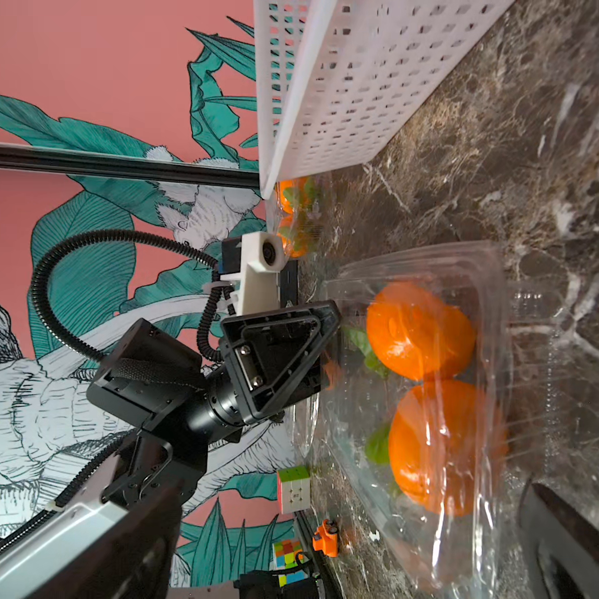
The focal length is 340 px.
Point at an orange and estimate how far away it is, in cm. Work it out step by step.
Location: (420, 333)
Endpoints: (369, 306), (468, 364)
Span in the image = √((468 − 369)² + (364 − 306)²) = 115 px
True span ≈ 6.8 cm
Distance from the camera = focal length × true span ÷ span in the image = 340 × 6.8 ÷ 115 = 20.1 cm
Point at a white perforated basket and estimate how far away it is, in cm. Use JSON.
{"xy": [350, 61], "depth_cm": 16.2}
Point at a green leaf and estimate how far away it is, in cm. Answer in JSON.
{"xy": [91, 277], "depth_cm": 73.0}
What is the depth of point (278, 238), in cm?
29.0
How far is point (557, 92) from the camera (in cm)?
15.2
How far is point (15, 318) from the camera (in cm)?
68.2
